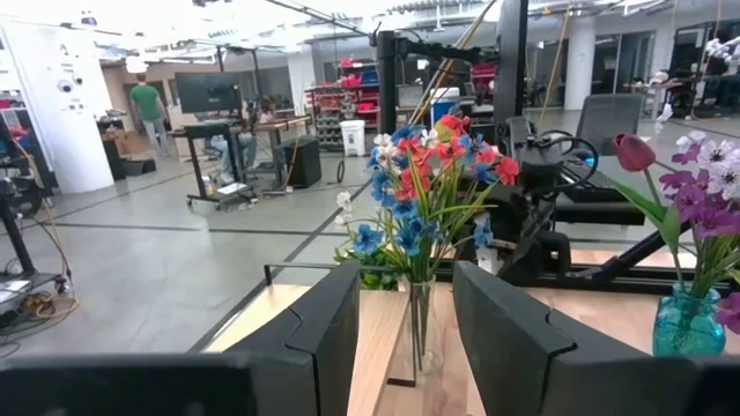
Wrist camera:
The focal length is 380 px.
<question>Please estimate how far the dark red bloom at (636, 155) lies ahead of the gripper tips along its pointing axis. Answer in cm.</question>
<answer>About 31.4 centimetres.</answer>
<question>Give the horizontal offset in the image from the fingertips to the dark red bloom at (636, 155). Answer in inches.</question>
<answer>11.1 inches right.</answer>
